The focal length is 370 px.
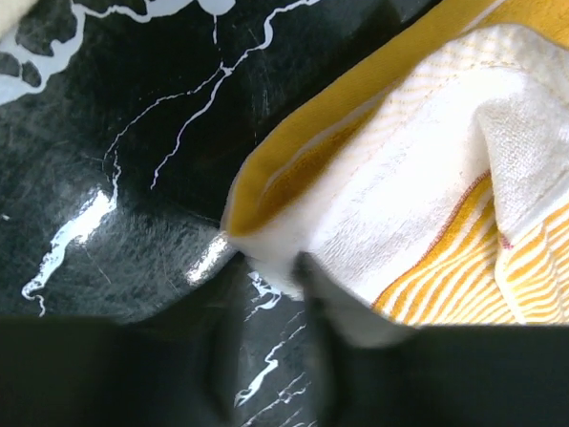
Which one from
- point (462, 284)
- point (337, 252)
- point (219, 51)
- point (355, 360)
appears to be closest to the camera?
point (355, 360)

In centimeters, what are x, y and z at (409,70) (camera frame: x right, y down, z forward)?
(4.5, -5.2, 13.5)

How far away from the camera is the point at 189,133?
0.125 metres

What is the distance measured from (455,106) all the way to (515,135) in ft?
0.116

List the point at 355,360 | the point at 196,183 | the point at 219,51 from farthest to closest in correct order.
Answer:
1. the point at 196,183
2. the point at 219,51
3. the point at 355,360

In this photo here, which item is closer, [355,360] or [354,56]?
[355,360]

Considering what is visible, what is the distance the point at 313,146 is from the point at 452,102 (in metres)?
0.057

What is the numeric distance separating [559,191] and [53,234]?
0.223 metres

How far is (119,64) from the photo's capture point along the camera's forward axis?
4.15 inches

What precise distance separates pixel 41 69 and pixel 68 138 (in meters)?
0.020

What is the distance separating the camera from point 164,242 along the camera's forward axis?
146 millimetres

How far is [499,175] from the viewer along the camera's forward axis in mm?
171

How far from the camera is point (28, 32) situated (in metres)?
0.093

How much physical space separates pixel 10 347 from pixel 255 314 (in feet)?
0.176

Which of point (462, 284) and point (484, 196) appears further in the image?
point (462, 284)

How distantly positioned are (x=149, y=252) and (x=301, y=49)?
0.095m

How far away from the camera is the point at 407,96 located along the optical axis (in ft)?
0.446

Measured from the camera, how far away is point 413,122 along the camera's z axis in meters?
0.144

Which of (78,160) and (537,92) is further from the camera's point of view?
(537,92)

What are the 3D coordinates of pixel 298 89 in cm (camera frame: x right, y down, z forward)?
(0.5, -4.4, 13.2)

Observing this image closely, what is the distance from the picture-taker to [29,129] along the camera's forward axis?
4.16 inches

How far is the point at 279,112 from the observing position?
13.4 centimetres

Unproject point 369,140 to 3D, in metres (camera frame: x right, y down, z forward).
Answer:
(0.032, -0.027, 0.139)
